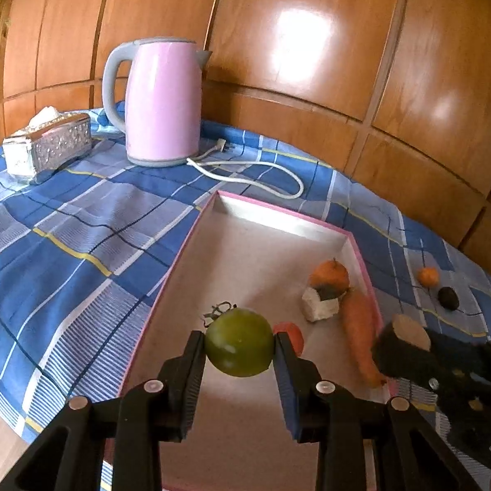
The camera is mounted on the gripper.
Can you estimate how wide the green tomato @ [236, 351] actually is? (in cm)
3.1

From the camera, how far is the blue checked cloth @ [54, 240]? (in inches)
9.2

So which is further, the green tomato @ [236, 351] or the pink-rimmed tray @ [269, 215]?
pink-rimmed tray

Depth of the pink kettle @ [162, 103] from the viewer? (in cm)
33.6

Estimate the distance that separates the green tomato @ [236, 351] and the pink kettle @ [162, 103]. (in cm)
40.5

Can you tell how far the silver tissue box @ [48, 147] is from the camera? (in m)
0.315

